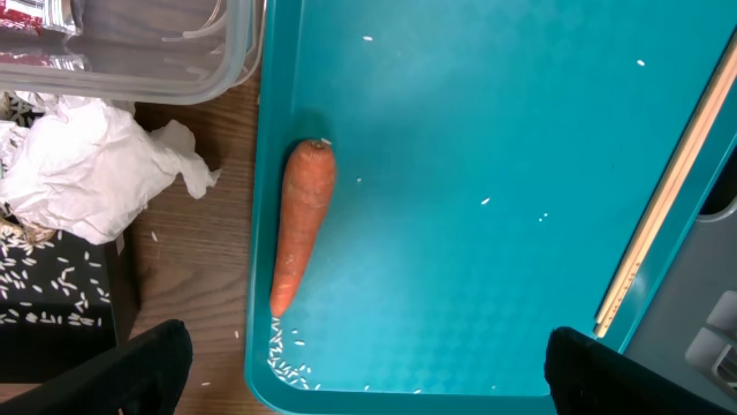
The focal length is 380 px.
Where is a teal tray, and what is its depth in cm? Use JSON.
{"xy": [500, 108], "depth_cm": 23.1}
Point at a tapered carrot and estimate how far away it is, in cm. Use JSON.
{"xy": [311, 173], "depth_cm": 20.7}
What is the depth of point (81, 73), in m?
0.125
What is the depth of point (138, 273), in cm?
25.5
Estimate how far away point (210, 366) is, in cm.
29.2
